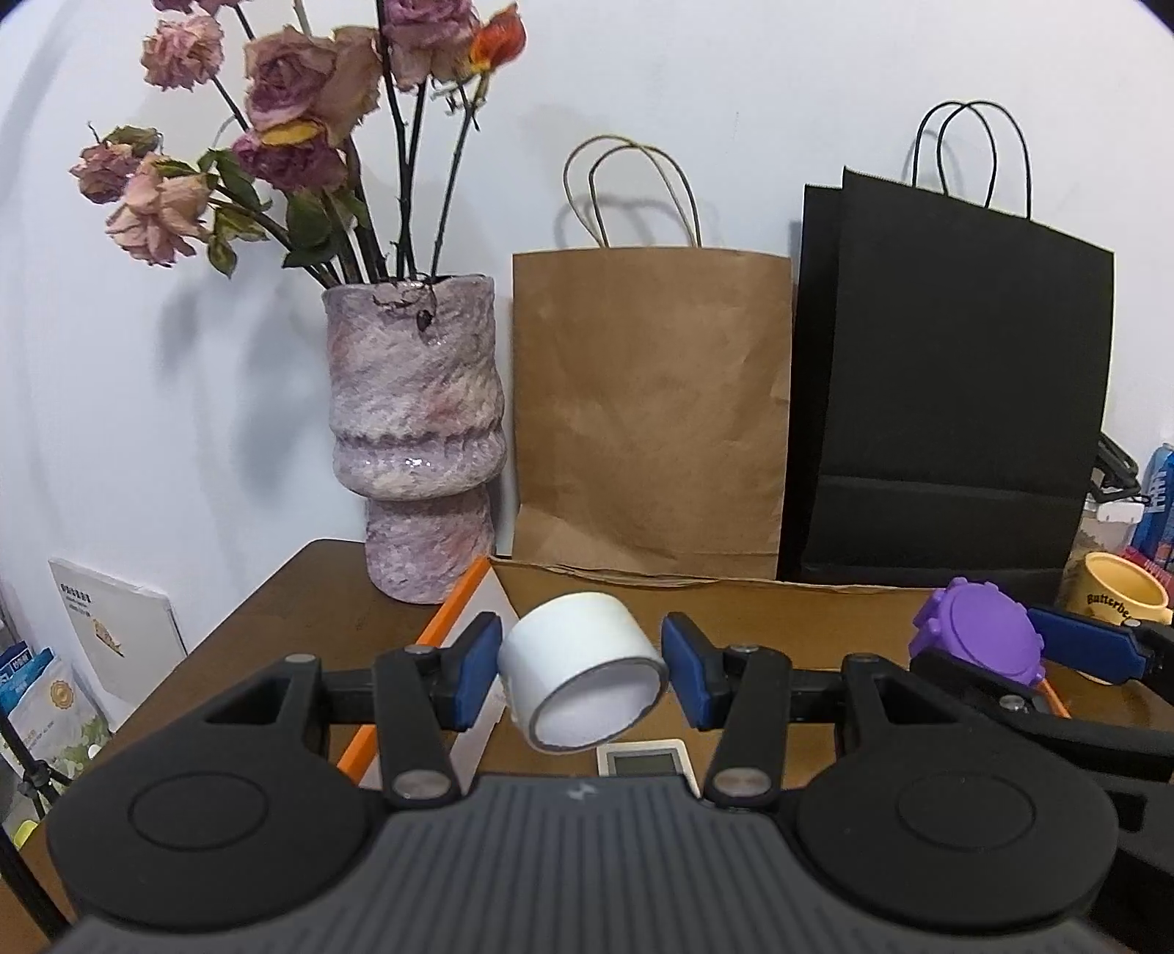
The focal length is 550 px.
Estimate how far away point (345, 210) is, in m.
0.286
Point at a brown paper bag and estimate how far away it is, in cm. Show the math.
Location: (654, 412)
Edges: (514, 352), (789, 360)
Apparent span = sqrt((789 - 514)^2 + (360 - 352)^2) = 275 px
Real span: about 20.2 cm
Distance from the camera = focal length * real span / apparent span = 550 * 20.2 / 275 = 40.4 cm
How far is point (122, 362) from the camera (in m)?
0.496
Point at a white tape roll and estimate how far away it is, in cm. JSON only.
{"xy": [580, 668], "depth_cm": 12.7}
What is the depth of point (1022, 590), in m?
0.330
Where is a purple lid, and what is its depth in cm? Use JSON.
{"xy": [976, 635], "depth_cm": 13.4}
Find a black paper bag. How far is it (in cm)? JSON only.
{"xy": [947, 390], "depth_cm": 29.9}
